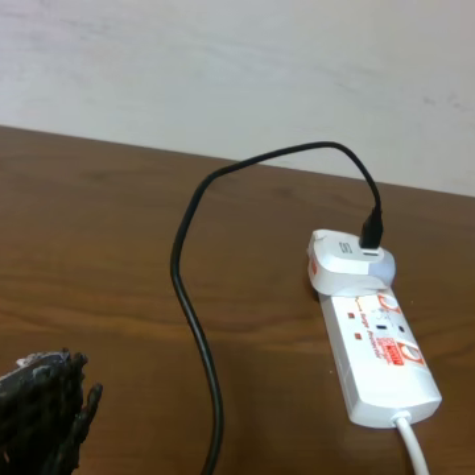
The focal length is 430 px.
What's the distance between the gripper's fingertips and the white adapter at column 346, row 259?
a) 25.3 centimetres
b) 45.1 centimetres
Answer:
a) 25.3 centimetres
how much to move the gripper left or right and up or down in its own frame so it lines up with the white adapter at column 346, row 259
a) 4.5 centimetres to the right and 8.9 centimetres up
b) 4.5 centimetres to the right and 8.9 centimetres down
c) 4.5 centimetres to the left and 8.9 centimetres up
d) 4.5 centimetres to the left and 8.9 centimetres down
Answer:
b) 4.5 centimetres to the right and 8.9 centimetres down
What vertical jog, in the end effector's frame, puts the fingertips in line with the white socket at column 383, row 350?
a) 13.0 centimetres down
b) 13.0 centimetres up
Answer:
a) 13.0 centimetres down
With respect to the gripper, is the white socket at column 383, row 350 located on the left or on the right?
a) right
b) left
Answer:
a) right
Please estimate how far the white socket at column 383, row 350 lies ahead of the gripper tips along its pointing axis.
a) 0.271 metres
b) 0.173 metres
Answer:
b) 0.173 metres
